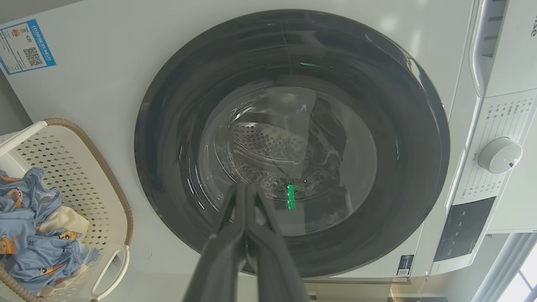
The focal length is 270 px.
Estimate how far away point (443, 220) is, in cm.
45.2
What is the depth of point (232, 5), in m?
0.328
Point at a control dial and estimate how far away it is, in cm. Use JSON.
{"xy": [499, 155], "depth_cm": 37.0}
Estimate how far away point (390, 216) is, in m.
0.425
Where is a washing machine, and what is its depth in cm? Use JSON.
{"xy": [325, 73], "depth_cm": 34.8}
